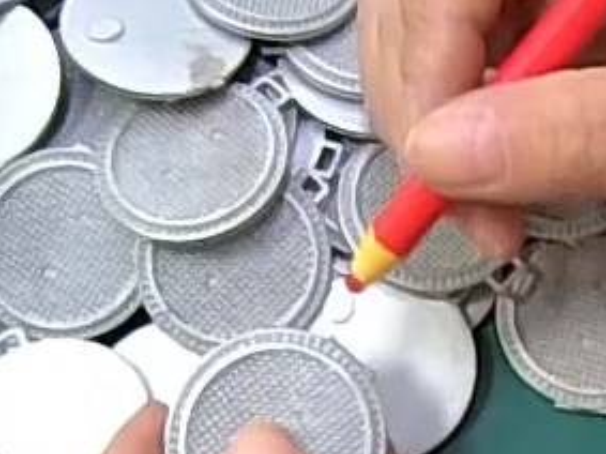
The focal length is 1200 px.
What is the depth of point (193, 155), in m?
0.255
